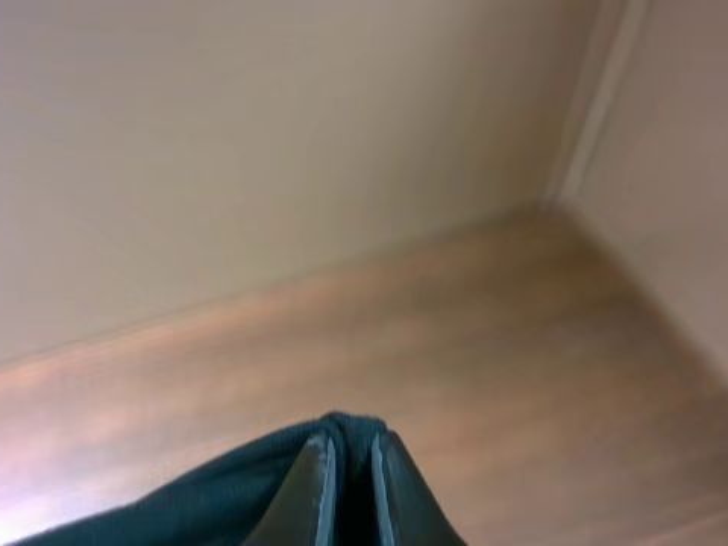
1. The spot at (169,360) or the spot at (332,38): which one is farther away from the camera?
The spot at (169,360).
2. Check whether the spot at (385,445) lies at a greater depth than the spot at (436,149).
No.
3. If I'm looking through this camera, how far away is the spot at (235,88)?
55.4 cm.
4. Can you tell if the spot at (505,490) is more than 30 cm away from the camera?
Yes.
5. Could you estimate how far the spot at (429,399) is from the camera?
65.3 cm.
